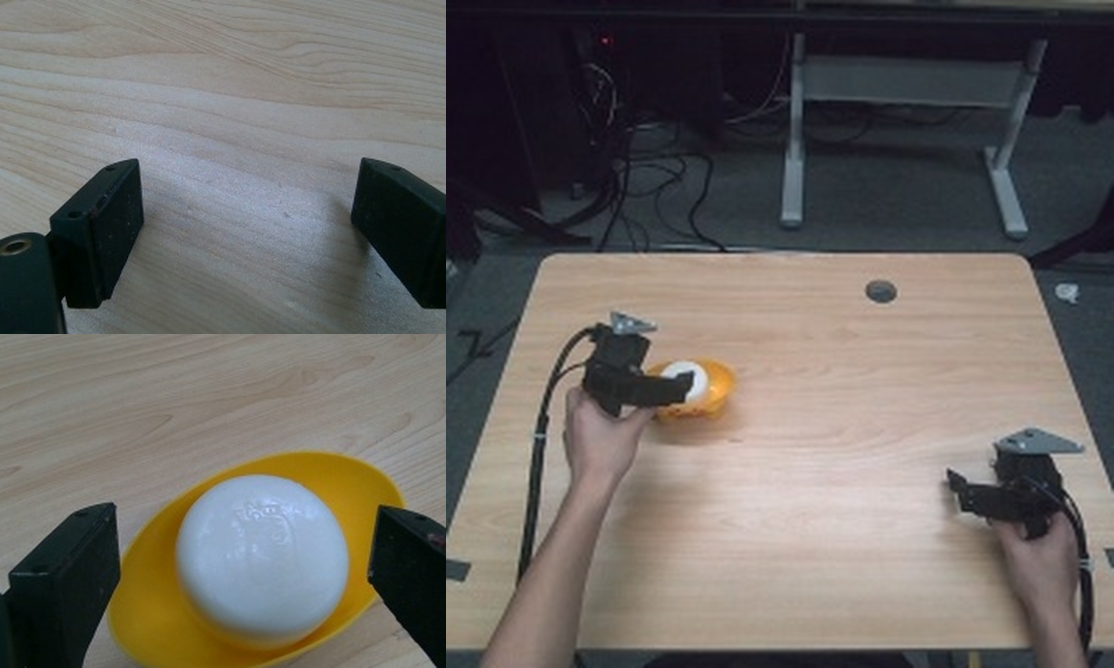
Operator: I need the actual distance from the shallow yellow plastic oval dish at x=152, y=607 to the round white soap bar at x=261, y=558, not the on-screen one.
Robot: Best guess: 4.8 centimetres.
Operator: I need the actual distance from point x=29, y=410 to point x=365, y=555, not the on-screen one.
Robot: Best guess: 21.8 centimetres.
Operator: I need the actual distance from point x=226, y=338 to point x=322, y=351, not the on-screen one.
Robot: Best guess: 7.4 centimetres.
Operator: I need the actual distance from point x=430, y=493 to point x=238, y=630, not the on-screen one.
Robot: Best guess: 16.6 centimetres.
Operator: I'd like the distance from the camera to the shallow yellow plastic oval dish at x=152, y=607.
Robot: It's roughly 14.0 centimetres from the lens.
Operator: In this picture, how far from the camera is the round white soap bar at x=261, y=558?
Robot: It's roughly 12.7 centimetres from the lens.
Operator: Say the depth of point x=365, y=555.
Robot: It's roughly 15.4 centimetres from the lens.
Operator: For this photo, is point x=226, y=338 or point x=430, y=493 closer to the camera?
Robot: Pretty sure it's point x=430, y=493.
